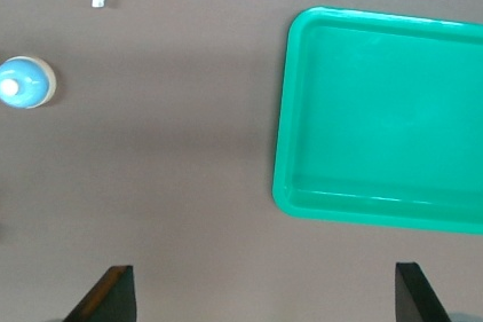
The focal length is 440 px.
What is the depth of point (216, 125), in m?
0.56
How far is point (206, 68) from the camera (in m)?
0.54
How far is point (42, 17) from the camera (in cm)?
52.7
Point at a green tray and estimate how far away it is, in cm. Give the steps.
Location: (286, 119)
Edge pixels: (408, 227), (431, 19)
Size in pixels = √((431 − 408)² + (227 − 19)²) = 209 px
Real size ≈ 25.9 cm
Depth = focal length × real size ÷ size in pixels = 440 × 25.9 ÷ 209 = 54.5 cm
